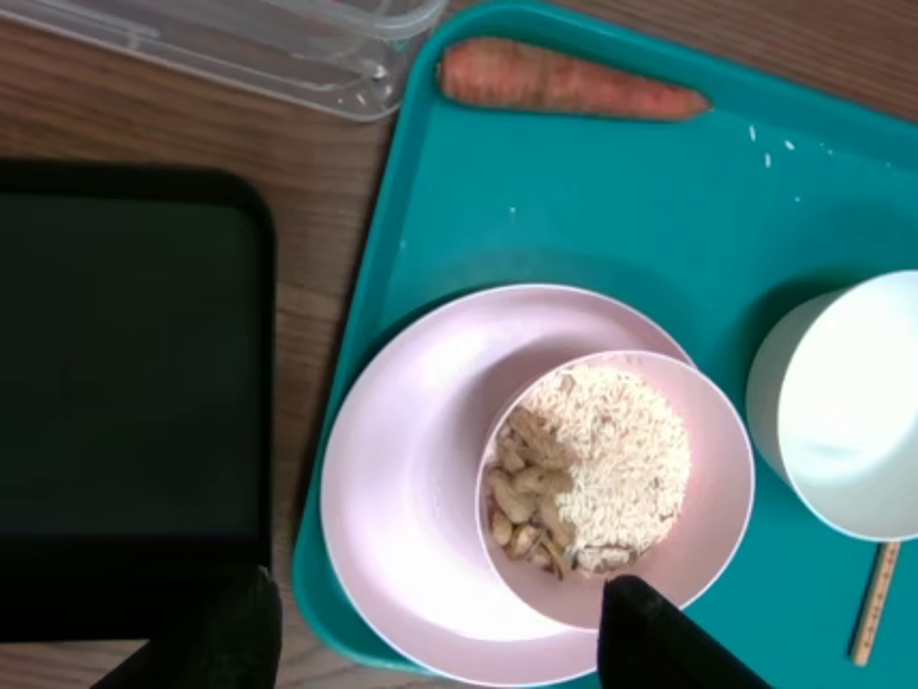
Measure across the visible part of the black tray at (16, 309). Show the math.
Actual size ≈ 19.9 cm
Edges: (14, 161), (14, 638)
Apparent size = 638 − 161 = 477 px
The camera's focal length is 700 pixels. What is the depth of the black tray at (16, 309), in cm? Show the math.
Distance from the camera = focal length × actual size ÷ apparent size = 700 × 19.9 ÷ 477 = 29.2 cm
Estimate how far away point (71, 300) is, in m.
0.293
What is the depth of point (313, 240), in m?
0.307
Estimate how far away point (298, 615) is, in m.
0.326
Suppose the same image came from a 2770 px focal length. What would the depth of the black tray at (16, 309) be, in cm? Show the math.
Distance from the camera = focal length × actual size ÷ apparent size = 2770 × 19.9 ÷ 477 = 115.6 cm
